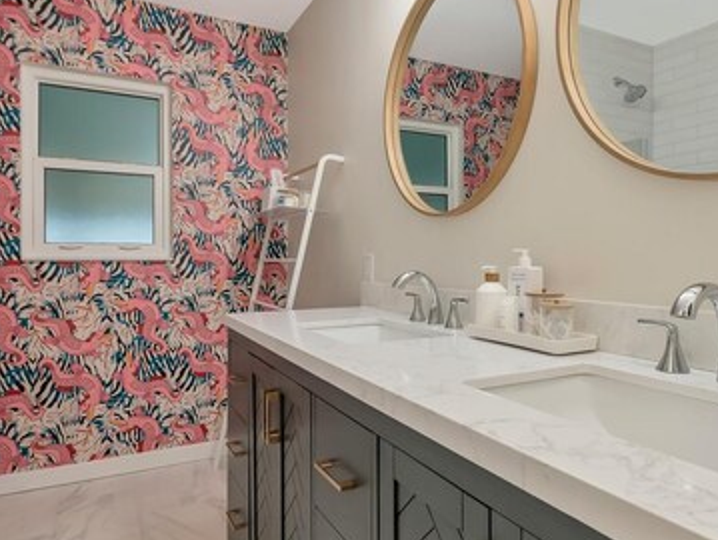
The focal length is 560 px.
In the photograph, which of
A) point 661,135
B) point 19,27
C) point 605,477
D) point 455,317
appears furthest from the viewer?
point 19,27

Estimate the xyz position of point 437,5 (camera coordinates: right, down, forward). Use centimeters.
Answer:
(27, -89, 184)

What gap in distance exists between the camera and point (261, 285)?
132 inches

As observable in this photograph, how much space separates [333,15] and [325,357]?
2.11 metres

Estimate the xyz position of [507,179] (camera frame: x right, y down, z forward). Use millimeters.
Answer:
(411, -250, 1492)

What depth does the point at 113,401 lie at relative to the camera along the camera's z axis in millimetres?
3028

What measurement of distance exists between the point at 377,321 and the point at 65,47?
2238 mm

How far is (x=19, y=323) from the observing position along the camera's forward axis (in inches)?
113

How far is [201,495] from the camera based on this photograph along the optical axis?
8.90 feet

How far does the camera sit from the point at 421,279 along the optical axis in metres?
1.79

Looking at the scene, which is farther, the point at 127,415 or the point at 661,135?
the point at 127,415

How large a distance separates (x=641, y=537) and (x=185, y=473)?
2924mm

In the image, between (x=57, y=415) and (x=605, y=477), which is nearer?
(x=605, y=477)

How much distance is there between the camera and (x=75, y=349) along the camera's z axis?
2957mm

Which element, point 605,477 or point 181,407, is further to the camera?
point 181,407

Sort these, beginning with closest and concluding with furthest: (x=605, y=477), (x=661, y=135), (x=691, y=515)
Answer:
(x=691, y=515), (x=605, y=477), (x=661, y=135)

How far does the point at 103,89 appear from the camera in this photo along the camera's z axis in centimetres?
306

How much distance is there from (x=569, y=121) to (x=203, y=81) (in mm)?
2442

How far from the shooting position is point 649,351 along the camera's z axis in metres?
1.05

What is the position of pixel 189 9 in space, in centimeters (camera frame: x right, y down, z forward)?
(-91, -143, 311)

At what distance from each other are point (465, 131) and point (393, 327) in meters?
0.66

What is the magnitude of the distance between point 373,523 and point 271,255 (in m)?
2.55

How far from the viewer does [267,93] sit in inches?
132
